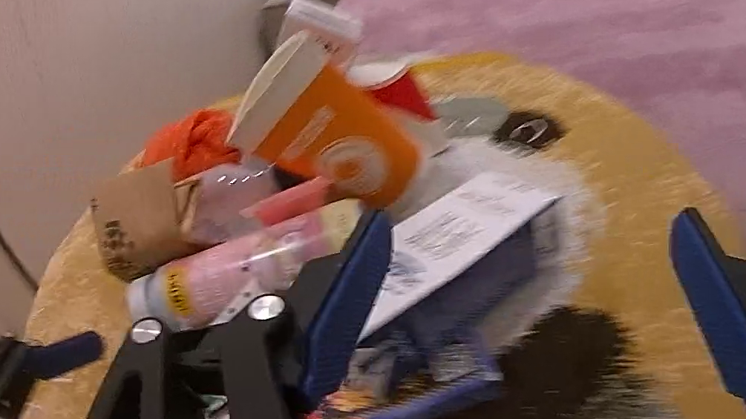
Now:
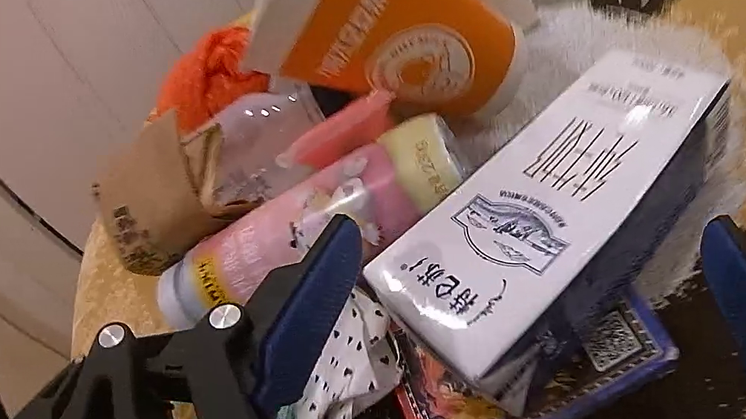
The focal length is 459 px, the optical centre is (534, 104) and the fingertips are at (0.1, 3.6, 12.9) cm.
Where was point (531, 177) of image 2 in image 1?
[409, 243]
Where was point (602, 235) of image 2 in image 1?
[443, 279]
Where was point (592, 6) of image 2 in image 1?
[495, 139]
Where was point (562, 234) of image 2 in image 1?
[419, 276]
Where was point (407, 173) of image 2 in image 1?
[330, 233]
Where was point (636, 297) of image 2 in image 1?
[476, 339]
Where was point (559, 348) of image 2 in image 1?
[412, 355]
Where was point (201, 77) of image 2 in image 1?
[185, 144]
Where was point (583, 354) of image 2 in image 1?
[429, 368]
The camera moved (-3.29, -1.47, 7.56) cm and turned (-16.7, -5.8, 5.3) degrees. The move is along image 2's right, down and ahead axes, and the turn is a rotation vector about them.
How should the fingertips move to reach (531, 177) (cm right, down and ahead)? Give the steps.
Same point in image 1: (409, 243)
Lens distortion: too large to triangulate
Depth ≈ 14.4 cm
Right of the camera = (x − centre x) × depth ÷ focal length = (531 − 534) × 14.4 ÷ 459 = -0.1 cm
Down from the camera = (y − centre y) × depth ÷ focal length = (177 − 104) × 14.4 ÷ 459 = 2.3 cm
Offset = (right, down, depth) − fingertips = (-0.1, 2.3, 14.4) − (0.1, 3.6, 12.9) = (-0.2, -1.3, 1.5) cm
If I closed now, would that point be between the fingertips? no
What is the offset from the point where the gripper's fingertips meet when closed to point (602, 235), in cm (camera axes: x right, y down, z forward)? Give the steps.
Same point in image 1: (443, 279)
Lens distortion: too large to triangulate
Depth ≈ 11.9 cm
Right of the camera = (x − centre x) × depth ÷ focal length = (602 − 534) × 11.9 ÷ 459 = 1.8 cm
Down from the camera = (y − centre y) × depth ÷ focal length = (235 − 104) × 11.9 ÷ 459 = 3.4 cm
Offset = (right, down, depth) − fingertips = (1.8, 3.4, 11.9) − (0.1, 3.6, 12.9) = (1.7, -0.2, -1.0) cm
If I closed now, would that point be between the fingertips? yes
